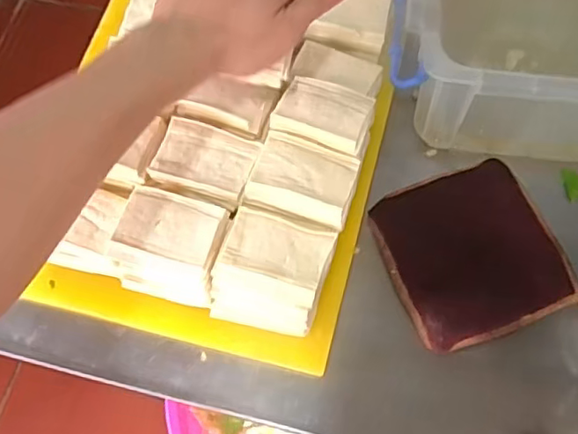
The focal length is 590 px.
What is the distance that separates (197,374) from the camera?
0.48 meters

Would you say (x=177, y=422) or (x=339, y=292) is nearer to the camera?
(x=339, y=292)

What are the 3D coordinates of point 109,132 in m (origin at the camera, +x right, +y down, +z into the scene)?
(-0.093, -0.044, 0.309)

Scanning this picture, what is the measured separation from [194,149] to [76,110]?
6.36 inches

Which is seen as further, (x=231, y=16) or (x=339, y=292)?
(x=339, y=292)

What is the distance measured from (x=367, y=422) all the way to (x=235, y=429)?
19.78 inches

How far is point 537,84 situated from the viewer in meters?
0.41

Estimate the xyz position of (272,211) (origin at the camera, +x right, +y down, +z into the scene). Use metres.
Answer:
(-0.012, -0.004, 0.436)

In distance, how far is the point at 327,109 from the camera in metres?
0.47

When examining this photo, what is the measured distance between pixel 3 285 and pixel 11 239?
0.02 m

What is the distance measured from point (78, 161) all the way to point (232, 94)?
19.4cm

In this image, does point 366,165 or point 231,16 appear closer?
point 231,16

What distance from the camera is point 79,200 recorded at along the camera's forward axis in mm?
309

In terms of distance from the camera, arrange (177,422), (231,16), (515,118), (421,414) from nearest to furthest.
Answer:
1. (231,16)
2. (421,414)
3. (515,118)
4. (177,422)

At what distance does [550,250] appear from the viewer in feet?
1.59

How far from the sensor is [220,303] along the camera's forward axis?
452 mm

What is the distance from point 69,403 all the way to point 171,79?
1059mm

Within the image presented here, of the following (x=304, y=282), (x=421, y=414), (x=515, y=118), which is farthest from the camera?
(x=515, y=118)

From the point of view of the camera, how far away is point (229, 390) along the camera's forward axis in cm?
47.2

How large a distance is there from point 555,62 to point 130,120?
424 mm

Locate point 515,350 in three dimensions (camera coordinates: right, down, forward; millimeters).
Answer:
(179, 106, 459)

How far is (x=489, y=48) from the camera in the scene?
0.57 m

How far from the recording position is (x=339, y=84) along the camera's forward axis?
485mm
